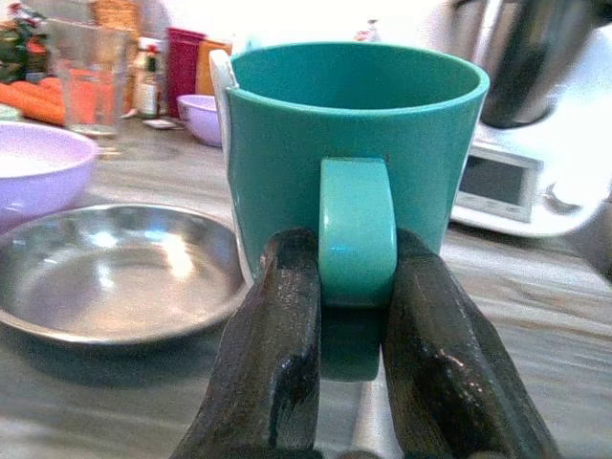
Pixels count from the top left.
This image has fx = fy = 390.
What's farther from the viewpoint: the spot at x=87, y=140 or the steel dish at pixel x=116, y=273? spot at x=87, y=140
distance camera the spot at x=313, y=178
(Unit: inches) 3.7
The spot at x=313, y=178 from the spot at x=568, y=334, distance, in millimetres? 316
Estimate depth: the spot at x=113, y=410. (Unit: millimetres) 180
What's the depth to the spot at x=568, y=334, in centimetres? 31.0
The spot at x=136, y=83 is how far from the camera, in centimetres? 68.0
